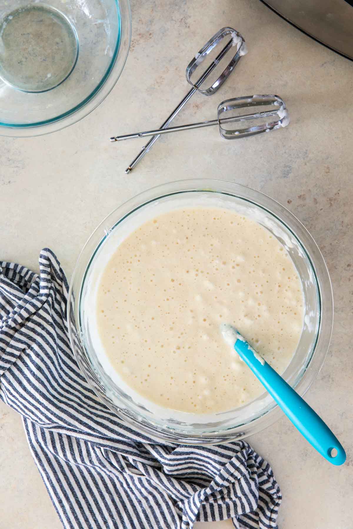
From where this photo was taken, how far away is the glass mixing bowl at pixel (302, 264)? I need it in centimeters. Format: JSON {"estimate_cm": 73.6}
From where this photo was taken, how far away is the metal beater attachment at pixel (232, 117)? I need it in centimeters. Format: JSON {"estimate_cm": 76.7}
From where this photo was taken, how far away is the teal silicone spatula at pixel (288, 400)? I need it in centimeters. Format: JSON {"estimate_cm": 63.5}
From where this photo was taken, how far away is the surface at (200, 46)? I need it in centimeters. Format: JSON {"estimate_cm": 78.2}
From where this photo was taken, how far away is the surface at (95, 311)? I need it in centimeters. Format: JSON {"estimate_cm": 73.7}
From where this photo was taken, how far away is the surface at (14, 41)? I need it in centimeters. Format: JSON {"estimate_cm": 75.0}
